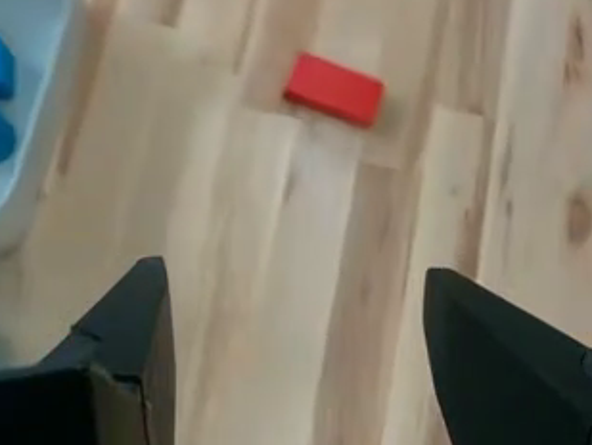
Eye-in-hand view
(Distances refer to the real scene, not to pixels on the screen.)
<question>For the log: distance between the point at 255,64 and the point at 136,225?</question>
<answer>That's roughly 130 mm.</answer>
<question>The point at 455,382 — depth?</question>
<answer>Estimated at 91 mm.</answer>
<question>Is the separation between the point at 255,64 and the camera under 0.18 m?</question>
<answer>No.</answer>
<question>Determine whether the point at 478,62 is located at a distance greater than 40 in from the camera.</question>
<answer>No.</answer>
